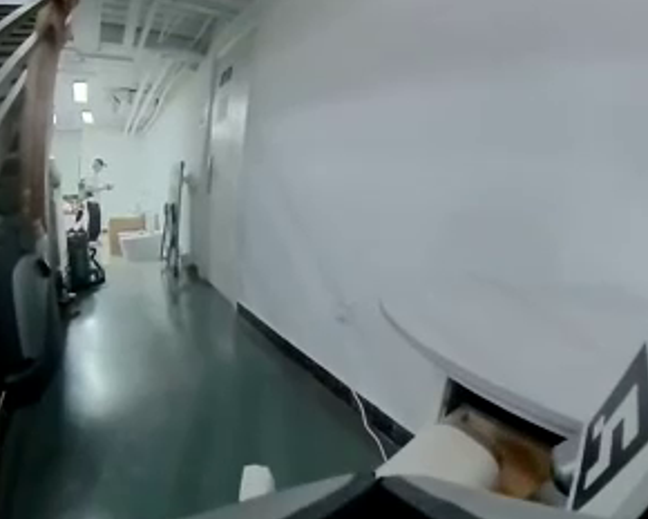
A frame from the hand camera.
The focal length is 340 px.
Give the pixel coordinates of a white wall.
=> x=604, y=83
